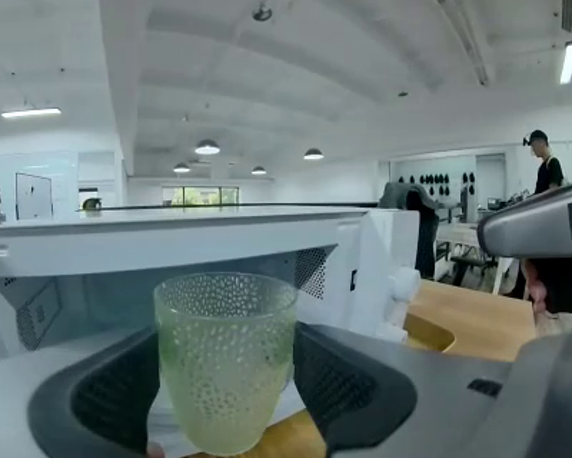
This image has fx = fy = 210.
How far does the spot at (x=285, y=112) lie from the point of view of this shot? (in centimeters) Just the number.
544.7
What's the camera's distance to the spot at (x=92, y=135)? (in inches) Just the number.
142.0
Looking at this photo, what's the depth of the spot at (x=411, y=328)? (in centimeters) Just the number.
51.3
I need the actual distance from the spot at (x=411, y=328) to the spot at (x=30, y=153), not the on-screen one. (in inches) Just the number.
249.0
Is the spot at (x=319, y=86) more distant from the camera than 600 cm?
no
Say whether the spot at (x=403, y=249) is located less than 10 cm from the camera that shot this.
no
